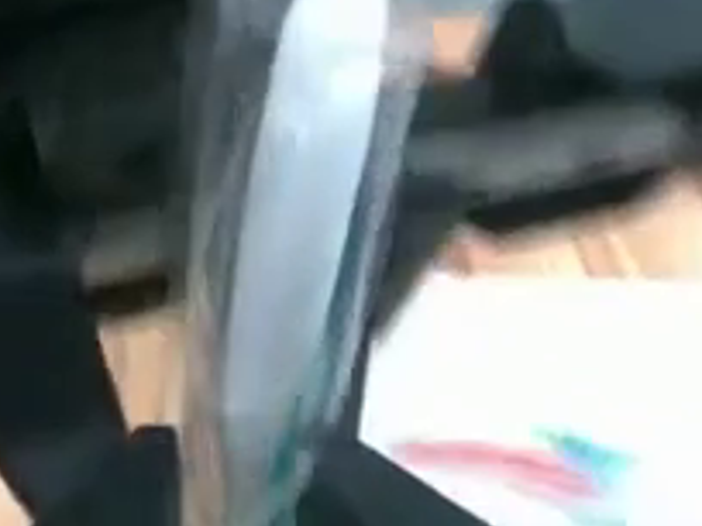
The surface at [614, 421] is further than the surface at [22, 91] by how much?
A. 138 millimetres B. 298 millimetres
B
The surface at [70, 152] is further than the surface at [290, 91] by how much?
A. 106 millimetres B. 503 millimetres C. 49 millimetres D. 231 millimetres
C
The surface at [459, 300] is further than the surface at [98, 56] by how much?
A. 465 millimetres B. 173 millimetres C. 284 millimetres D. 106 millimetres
C
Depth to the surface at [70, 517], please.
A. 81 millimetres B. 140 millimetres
A
